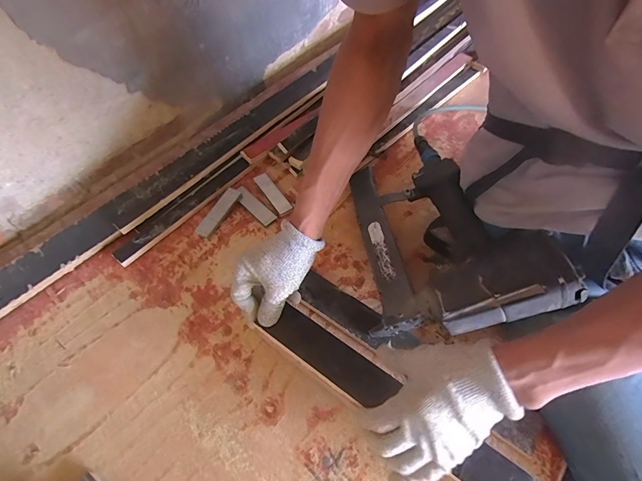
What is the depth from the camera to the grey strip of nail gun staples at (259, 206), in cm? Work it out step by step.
Edges: (237, 188), (273, 222)
Real size across the view ≈ 8.5 cm
Size in pixels = √((273 − 237)² + (222 − 188)²) = 50 px
Focal length ≈ 340 px
Depth = focal length × real size / size in pixels = 340 × 8.5 / 50 = 57.8 cm
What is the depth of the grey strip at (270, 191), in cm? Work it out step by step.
Edges: (258, 175), (287, 213)
Real size across the view ≈ 8.5 cm
Size in pixels = √((287 − 258)² + (213 − 175)²) = 48 px
Depth = focal length × real size / size in pixels = 340 × 8.5 / 48 = 60.2 cm
